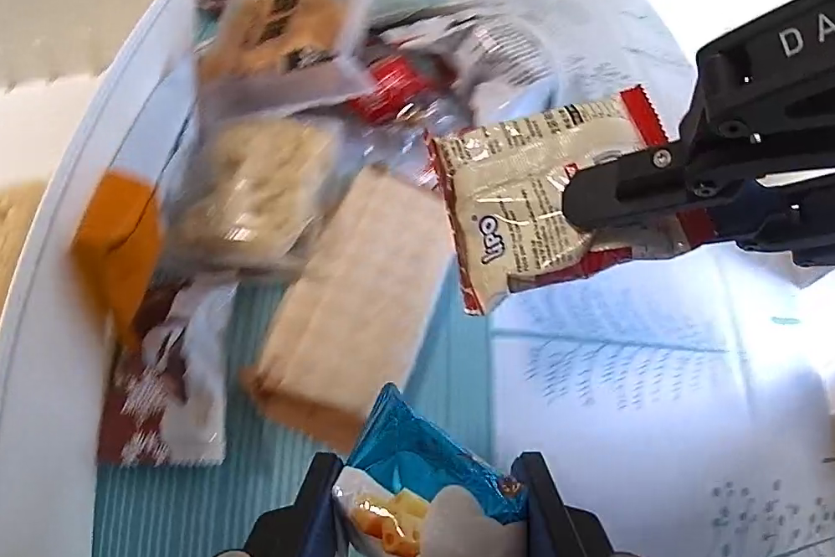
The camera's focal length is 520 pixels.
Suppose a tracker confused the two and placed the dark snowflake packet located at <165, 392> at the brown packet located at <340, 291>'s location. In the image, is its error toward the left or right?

right

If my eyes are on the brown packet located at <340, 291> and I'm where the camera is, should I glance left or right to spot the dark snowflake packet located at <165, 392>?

left

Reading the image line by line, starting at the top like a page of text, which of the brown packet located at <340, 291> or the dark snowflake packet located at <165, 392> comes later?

the dark snowflake packet

